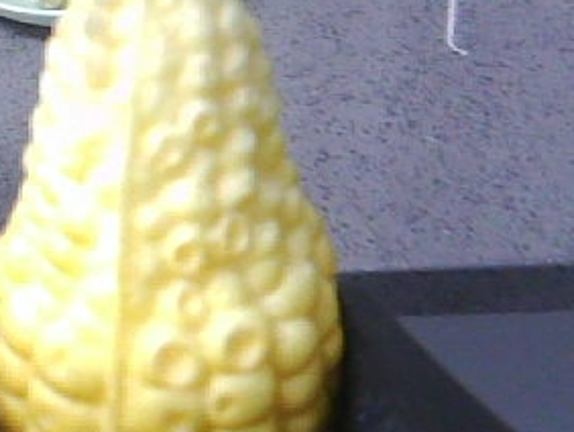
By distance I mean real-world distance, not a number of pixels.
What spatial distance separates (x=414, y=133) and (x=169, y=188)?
384 mm

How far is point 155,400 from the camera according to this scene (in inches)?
3.45

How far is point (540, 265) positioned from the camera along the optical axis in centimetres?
43.1

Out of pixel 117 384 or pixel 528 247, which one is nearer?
pixel 117 384

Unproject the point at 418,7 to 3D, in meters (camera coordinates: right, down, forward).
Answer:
(0.067, -0.106, 0.517)

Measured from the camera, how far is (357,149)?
18.10 inches

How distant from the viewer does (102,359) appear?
87 millimetres

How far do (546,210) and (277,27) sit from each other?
16.2 centimetres

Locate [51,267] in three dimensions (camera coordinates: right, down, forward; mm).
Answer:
(-21, 5, 91)

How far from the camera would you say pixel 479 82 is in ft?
1.592

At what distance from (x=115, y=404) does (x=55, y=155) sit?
23mm

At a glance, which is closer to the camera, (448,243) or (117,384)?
(117,384)

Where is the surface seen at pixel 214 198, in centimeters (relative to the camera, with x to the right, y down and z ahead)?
(-0.6, -0.1, 9.1)

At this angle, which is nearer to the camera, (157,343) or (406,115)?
(157,343)

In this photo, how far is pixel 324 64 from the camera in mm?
493

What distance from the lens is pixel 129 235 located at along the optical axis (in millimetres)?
88

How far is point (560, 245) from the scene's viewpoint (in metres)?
0.432

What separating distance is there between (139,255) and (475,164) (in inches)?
14.99

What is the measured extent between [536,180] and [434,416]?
1.219ft

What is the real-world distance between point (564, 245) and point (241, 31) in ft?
1.168

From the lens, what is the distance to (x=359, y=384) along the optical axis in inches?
3.95
